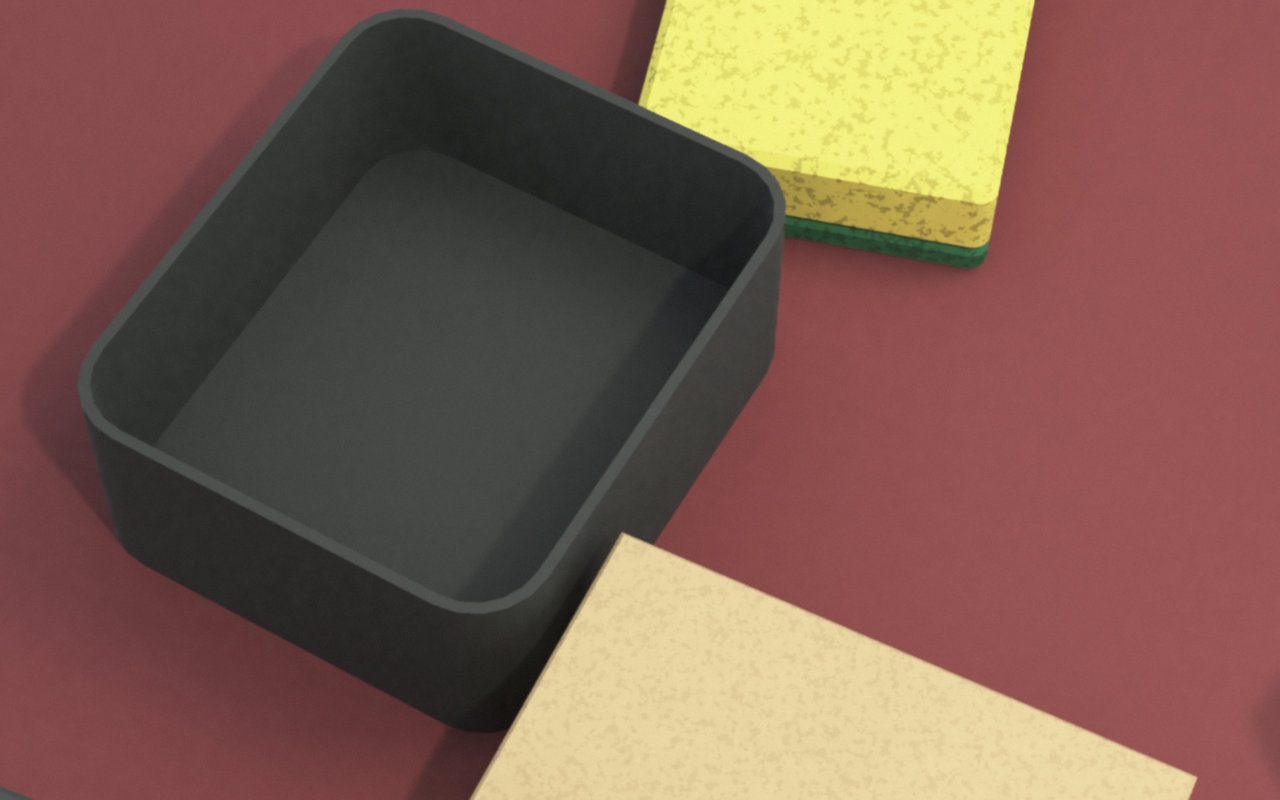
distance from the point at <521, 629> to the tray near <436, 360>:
82 mm
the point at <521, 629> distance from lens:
512 mm
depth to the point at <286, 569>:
524 mm
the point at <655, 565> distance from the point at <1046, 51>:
168 mm
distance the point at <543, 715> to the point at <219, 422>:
106 mm
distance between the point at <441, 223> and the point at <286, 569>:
97 mm
